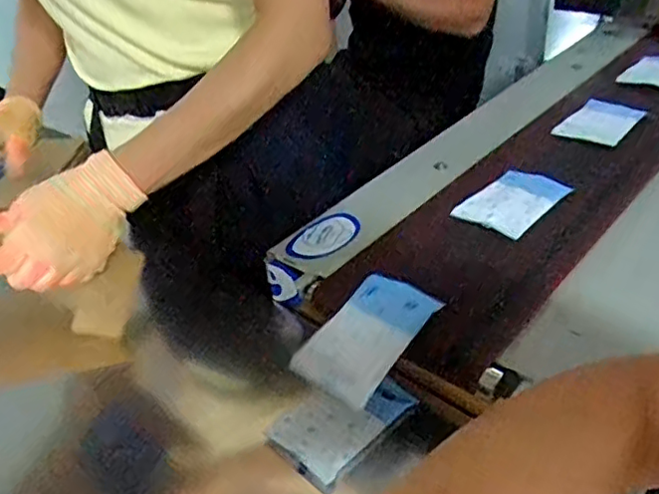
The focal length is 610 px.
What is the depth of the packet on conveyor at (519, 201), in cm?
73.9
